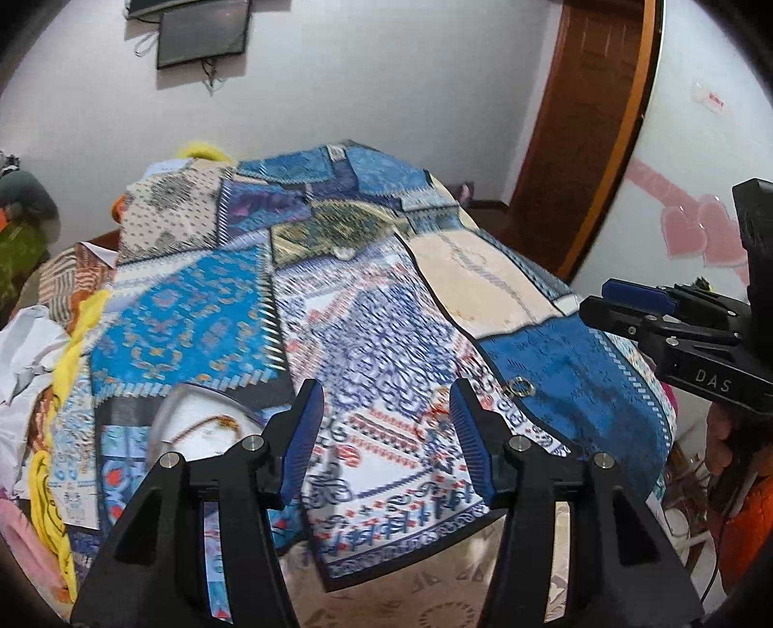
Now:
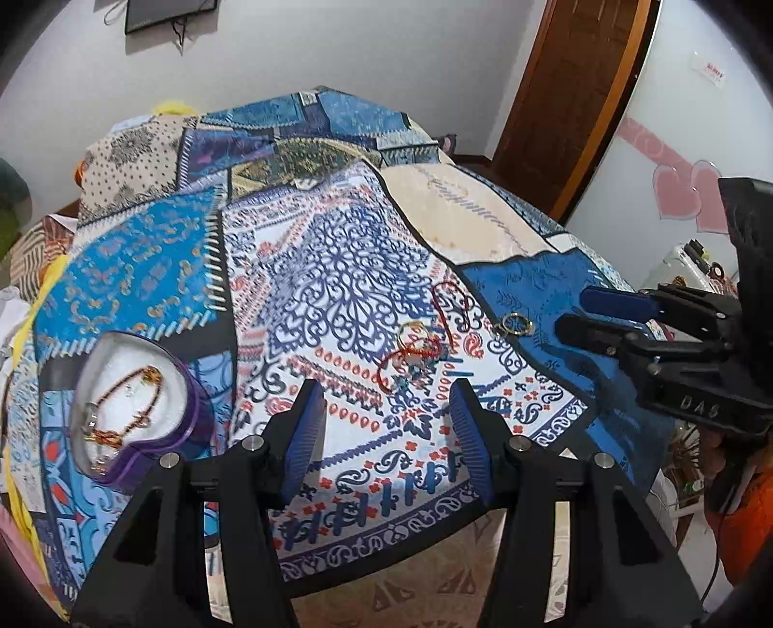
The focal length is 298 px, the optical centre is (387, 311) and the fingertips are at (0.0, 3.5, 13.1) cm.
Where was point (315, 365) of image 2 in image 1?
[370, 421]
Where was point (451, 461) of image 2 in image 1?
[467, 489]
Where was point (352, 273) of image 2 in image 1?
[394, 348]
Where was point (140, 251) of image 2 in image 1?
[197, 307]
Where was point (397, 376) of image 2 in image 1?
[429, 429]
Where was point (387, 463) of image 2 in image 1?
[422, 490]
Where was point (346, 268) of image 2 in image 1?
[390, 345]
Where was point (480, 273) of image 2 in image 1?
[494, 344]
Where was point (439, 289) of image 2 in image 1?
[462, 361]
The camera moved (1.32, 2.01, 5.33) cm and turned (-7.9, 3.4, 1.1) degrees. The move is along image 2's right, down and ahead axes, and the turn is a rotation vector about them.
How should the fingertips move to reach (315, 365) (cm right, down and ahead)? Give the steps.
Same point in image 1: (370, 421)
Lens distortion: small
Without the rotation = (370, 421) rotated by (7.9, -3.4, -1.1) degrees = (355, 377)
Shift in x = 355 − 315 = 40 px
Pixels from centre = 355 − 387 = -32 px
Depth = (focal length × move right − pixels from centre × move ahead) ÷ shift = (298 × 1.32 − (-32) × 5.33) ÷ 40 = (393.36 − (-170.56)) ÷ 40 = 563.92 ÷ 40 = 14.1 cm
Right of the camera ≈ -3.5 cm
Down from the camera ≈ 2.7 cm
From the fingertips = (right, down, depth) − fingertips = (-3.5, 2.7, 14.1) − (0.0, 3.5, 13.1) = (-3.5, -0.8, 1.0) cm
Would closing now pinch that exact spot? maybe
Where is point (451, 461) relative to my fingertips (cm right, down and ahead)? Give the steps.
Same point in image 1: (467, 489)
Lens distortion: too large to triangulate
Depth by eye ≈ 11.3 cm
Right of the camera ≈ 2.7 cm
Down from the camera ≈ 6.3 cm
From the fingertips = (right, down, depth) − fingertips = (2.7, 6.3, 11.3) − (0.0, 3.5, 13.1) = (2.7, 2.8, -1.8) cm
Would closing now pinch that exact spot? no
